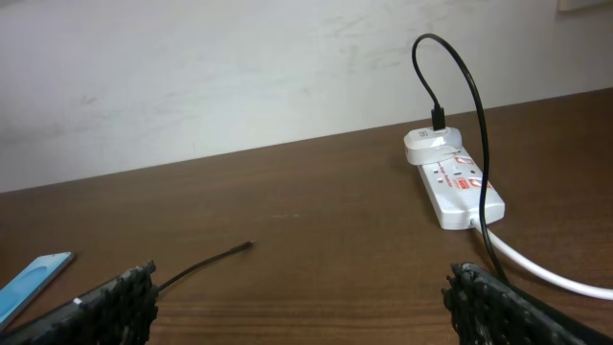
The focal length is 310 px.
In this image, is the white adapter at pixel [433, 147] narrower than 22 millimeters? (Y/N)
N
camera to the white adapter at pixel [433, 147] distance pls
About 393 millimeters
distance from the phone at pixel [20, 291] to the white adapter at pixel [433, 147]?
About 571 millimeters
